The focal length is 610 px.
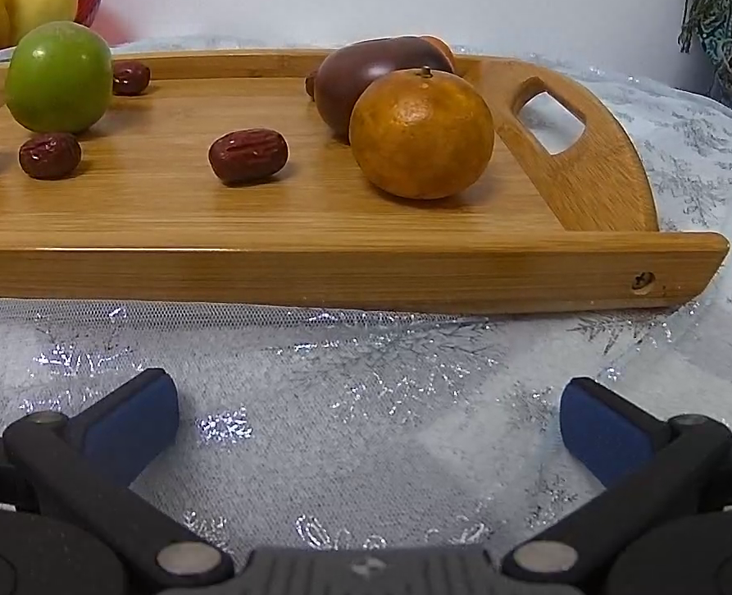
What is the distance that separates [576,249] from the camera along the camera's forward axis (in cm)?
17.0

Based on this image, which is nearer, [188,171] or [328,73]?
[188,171]

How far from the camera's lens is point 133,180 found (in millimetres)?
238

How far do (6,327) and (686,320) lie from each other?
223 millimetres

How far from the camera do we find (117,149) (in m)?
0.27

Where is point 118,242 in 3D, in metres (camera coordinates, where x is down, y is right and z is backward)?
(-0.015, -0.070, -0.163)

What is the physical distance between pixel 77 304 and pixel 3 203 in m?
0.09

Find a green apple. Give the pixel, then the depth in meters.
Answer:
[58, 75], 0.246 meters

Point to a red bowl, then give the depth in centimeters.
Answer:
(9, 0), 46.3 centimeters

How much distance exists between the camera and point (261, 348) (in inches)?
6.72

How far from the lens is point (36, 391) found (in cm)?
15.2

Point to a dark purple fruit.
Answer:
[361,74]

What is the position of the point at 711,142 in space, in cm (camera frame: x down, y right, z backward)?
(-10.2, 23.9, -36.3)

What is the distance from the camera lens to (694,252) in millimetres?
173

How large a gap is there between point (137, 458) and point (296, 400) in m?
0.05

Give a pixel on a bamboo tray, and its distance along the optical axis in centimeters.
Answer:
[230,271], 16.8 centimeters

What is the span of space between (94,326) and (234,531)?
8.2 centimetres

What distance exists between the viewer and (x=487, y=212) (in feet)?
0.74

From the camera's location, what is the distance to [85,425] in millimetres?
95

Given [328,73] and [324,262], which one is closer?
[324,262]

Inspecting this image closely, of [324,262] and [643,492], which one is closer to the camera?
[643,492]
